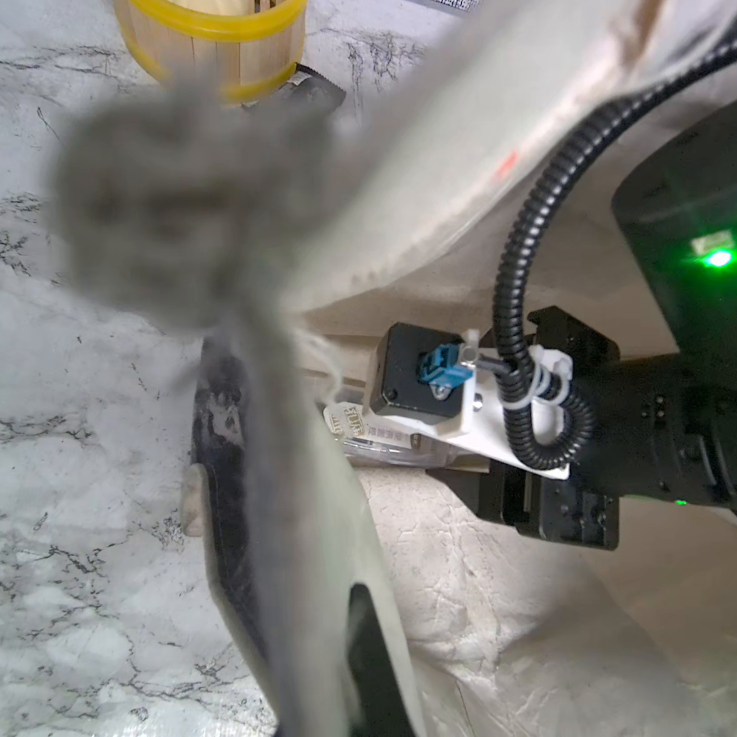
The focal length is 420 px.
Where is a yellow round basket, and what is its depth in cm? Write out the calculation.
Location: (247, 50)
Edge pixels: (126, 44), (303, 44)
Span in the image = 303 - 126 = 177 px
True span: about 14.4 cm
Distance = focal length * true span / span in the image = 420 * 14.4 / 177 = 34.2 cm
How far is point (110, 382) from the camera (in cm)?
28.1
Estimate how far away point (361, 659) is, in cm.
7.0
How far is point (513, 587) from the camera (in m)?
0.271
